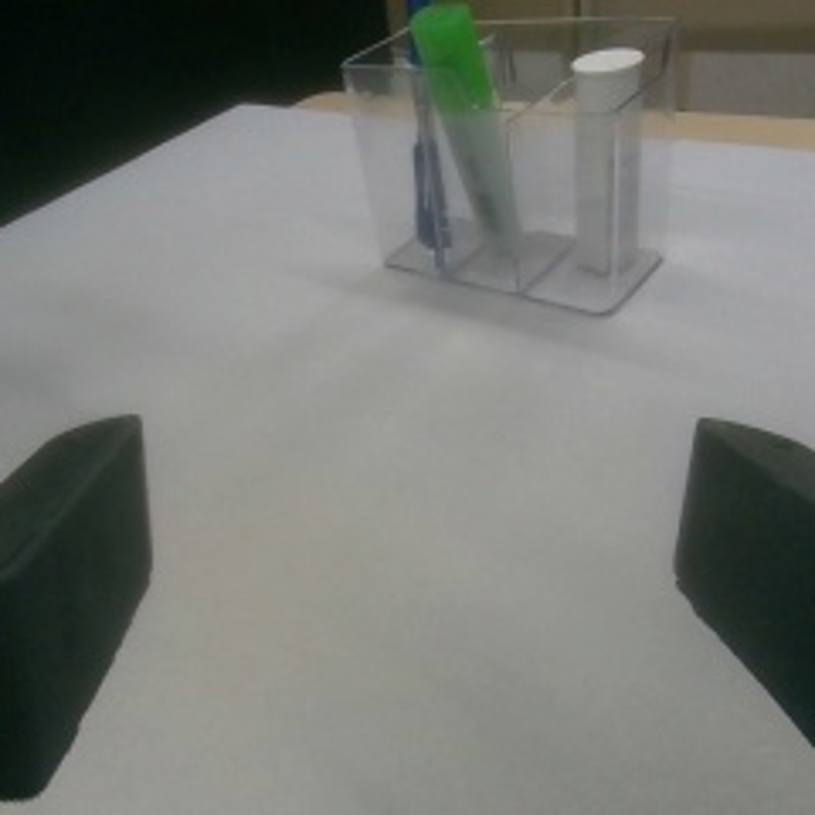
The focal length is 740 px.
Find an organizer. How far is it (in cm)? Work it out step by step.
Location: (514, 185)
Edges: (365, 166), (667, 166)
Apparent size = 667 − 365 = 302 px
Actual size ≈ 13.2 cm
Depth = focal length × actual size / apparent size = 740 × 13.2 / 302 = 32.3 cm
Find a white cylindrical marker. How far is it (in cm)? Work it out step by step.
Location: (609, 69)
Edges: (607, 52), (607, 273)
Apparent size = 273 − 52 = 221 px
Actual size ≈ 8.5 cm
Depth = focal length × actual size / apparent size = 740 × 8.5 / 221 = 28.5 cm
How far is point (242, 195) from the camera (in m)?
0.50
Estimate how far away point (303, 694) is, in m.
0.20
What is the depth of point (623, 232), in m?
0.29
